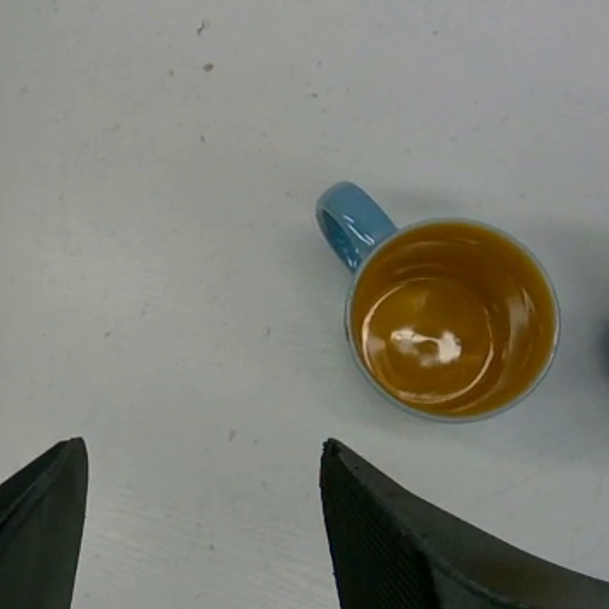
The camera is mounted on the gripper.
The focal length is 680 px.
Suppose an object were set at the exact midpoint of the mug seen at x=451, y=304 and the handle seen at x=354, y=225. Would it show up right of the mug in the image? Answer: No.
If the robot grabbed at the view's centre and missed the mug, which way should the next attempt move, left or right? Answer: Right.
